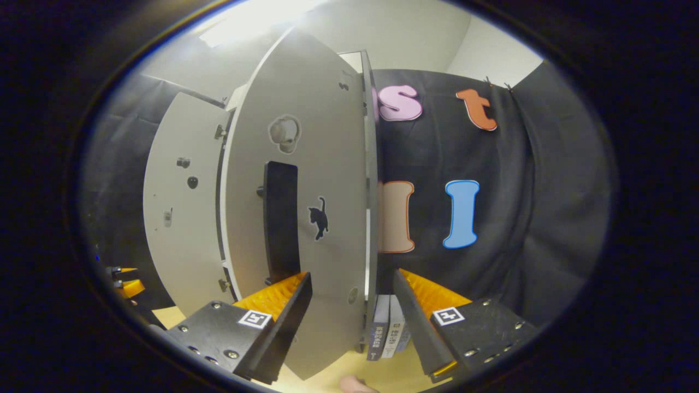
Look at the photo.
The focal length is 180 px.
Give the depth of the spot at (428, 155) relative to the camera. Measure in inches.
Approximately 24.1 in.
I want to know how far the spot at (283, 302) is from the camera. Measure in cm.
8.7 cm, roughly.
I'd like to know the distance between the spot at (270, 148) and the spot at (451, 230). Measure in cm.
About 68.7 cm.
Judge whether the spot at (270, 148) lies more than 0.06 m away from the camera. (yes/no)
yes
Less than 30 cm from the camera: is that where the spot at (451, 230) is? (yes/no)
no
